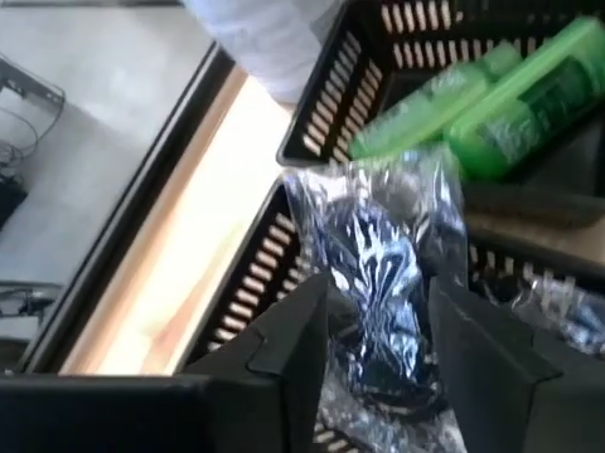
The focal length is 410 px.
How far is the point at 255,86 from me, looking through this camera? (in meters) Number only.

0.329

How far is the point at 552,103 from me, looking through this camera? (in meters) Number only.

0.171

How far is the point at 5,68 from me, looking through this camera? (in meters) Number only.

2.462

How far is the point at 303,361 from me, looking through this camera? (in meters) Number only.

0.074

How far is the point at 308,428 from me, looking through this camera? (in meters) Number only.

0.081

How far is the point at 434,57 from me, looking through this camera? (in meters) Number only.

0.233

